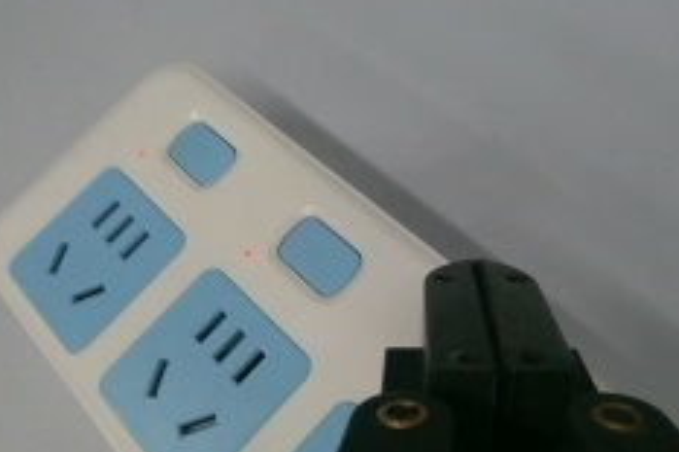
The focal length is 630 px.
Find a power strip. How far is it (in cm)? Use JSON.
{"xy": [208, 278], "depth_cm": 12.9}
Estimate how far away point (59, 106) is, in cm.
20.2
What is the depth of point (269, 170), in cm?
13.5
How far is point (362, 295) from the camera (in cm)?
11.9
